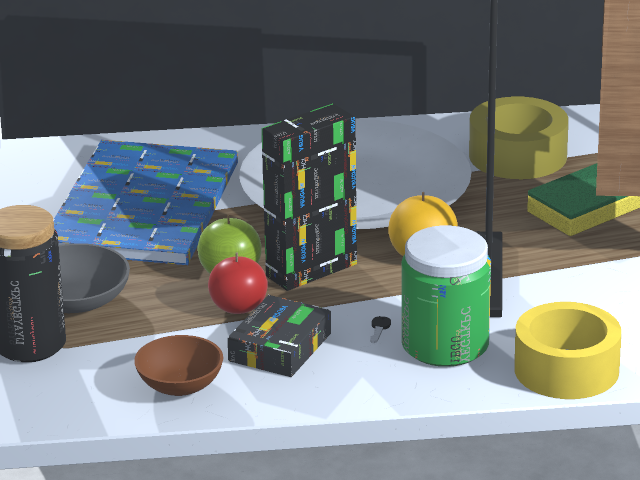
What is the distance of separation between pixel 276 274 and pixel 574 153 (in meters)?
0.442

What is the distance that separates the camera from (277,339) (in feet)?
7.856

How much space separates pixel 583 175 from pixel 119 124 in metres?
0.716

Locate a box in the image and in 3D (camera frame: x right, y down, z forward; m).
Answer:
(279, 335), at (-0.040, 0.095, 2.401)

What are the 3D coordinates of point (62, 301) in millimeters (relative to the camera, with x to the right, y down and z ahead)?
(-257, 61, 2417)

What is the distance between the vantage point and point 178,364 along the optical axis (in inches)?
94.51

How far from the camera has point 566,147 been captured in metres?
2.758

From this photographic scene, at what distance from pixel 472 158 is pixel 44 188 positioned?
487mm

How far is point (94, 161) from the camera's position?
275.6 cm

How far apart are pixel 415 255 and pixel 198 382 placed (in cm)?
24.4

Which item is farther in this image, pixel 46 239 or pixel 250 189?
pixel 250 189

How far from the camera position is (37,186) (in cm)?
273.8

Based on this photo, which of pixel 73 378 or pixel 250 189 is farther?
pixel 250 189

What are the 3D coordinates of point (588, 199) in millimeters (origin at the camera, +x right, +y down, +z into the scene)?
(292, -44, 2634)

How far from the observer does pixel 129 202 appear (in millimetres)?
2671

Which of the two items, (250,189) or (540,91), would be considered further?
(540,91)

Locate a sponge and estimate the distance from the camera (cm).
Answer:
[577,202], 262.9 cm

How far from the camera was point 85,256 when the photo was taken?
2.559 m

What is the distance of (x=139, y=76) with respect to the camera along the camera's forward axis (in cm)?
310.1
